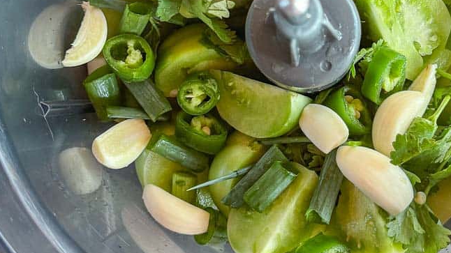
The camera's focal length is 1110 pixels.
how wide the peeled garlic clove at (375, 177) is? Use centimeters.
1.3 centimeters.
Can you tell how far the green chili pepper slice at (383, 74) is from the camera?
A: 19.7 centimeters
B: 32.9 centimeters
B: 32.9 centimeters
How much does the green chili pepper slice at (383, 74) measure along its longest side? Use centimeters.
1.7 centimeters.
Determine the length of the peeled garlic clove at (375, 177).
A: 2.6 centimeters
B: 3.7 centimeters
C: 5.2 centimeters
A: 2.6 centimeters
